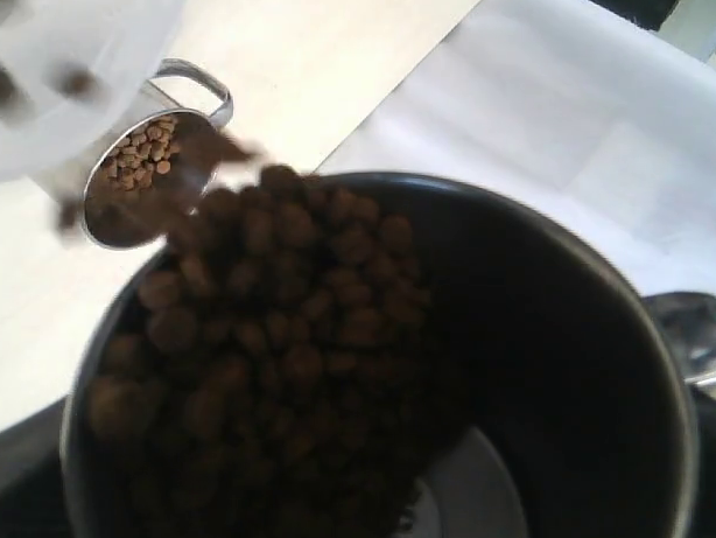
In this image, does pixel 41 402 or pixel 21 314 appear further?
pixel 41 402

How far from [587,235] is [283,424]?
532 mm

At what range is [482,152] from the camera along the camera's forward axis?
614mm

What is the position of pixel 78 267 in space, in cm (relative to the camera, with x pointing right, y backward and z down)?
(-19.7, -40.9, -0.1)

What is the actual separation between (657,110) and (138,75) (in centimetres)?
61.2

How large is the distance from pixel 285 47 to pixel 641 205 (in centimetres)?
36.8

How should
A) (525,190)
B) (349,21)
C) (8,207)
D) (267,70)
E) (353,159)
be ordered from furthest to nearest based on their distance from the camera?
(353,159) > (525,190) > (349,21) > (267,70) > (8,207)

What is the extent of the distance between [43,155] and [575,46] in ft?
2.192

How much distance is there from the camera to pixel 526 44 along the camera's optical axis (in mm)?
669

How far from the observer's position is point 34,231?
0.355 meters

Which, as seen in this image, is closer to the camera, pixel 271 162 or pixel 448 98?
pixel 271 162

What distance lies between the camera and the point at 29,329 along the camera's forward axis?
40.6 centimetres

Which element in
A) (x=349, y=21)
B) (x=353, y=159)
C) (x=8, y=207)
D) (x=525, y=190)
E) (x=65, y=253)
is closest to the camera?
(x=8, y=207)

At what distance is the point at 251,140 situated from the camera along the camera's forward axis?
49.3 cm

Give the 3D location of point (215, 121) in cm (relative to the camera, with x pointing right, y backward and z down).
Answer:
(-7.8, -30.9, -8.0)

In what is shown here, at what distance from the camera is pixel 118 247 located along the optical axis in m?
0.301

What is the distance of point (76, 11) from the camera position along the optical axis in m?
0.122

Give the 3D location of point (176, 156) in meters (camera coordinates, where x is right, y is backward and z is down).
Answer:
(-0.106, -0.335, -0.066)

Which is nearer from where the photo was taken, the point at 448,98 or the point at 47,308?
the point at 47,308

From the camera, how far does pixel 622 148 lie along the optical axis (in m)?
0.587

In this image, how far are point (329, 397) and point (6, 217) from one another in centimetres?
31.6

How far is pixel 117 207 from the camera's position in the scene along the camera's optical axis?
32.2 cm

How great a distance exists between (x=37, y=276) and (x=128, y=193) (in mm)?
109
